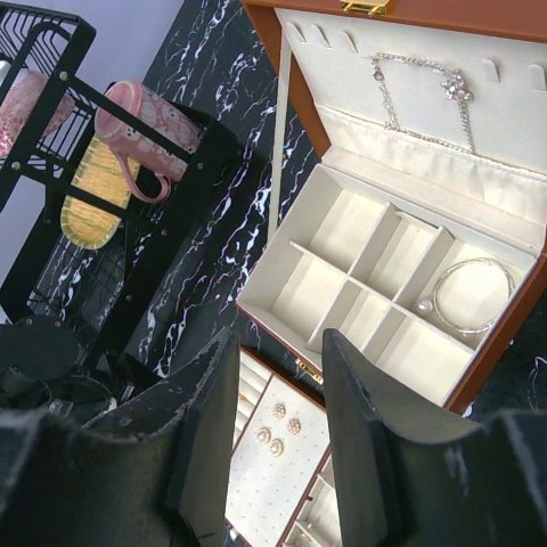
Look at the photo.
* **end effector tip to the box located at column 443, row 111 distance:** 8.8 inches.
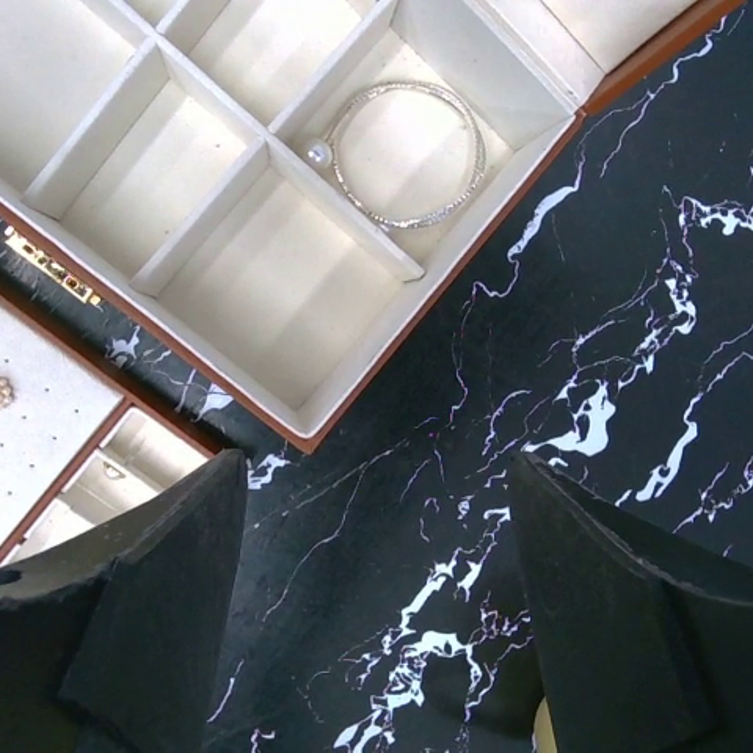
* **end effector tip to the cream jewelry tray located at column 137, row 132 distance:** 7.7 inches.
